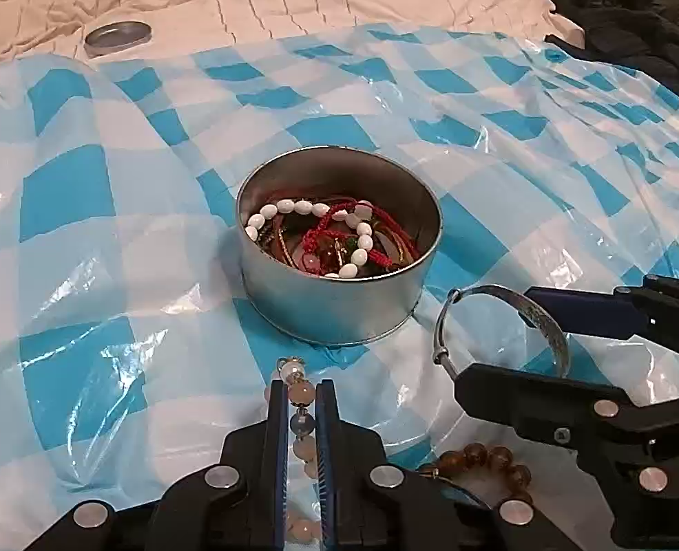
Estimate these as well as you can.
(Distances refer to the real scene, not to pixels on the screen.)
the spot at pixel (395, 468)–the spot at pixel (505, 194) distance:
21.4 centimetres
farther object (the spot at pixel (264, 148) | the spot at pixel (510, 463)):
the spot at pixel (264, 148)
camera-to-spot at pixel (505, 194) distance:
25.1 centimetres
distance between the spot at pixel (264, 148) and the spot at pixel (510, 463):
23.9 centimetres
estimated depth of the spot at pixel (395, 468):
8.2 centimetres
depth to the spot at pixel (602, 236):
25.2 centimetres
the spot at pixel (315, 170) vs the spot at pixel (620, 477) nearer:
the spot at pixel (620, 477)
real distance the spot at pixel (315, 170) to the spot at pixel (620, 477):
20.9 centimetres
